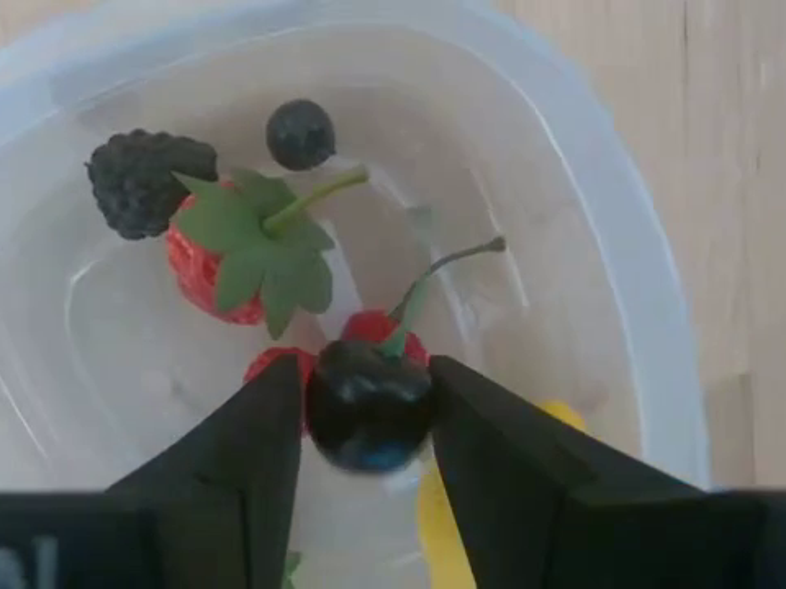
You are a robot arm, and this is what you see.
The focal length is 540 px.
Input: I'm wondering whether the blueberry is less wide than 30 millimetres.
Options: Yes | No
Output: Yes
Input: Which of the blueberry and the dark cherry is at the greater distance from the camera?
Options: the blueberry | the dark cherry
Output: the blueberry
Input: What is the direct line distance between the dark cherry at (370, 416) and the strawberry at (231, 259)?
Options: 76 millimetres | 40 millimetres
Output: 40 millimetres
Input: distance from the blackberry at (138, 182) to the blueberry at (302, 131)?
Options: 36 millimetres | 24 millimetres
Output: 36 millimetres
